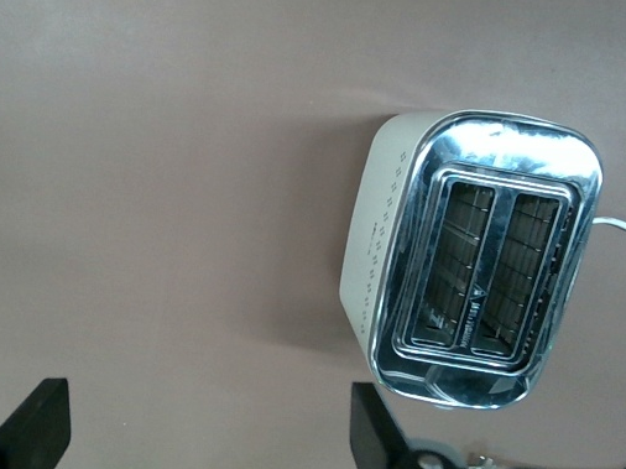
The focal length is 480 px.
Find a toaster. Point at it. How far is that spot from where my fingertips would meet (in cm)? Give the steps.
Where the fingertips would meet: at (214, 391), depth ≈ 16.4 cm
Toaster: at (478, 202), depth ≈ 38.7 cm
Forward = object depth - fingertip depth = 38.7 - 16.4 = 22.3 cm
Right of the fingertips ≈ 20.0 cm
Down from the fingertips ≈ -7.2 cm
Distance = sqrt(forward^2 + right^2 + down^2) = sqrt(22.3^2 + 20.0^2 + (-7.2)^2) = 30.8 cm
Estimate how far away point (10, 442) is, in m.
0.11
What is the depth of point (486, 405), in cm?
40.8
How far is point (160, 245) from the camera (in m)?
0.57
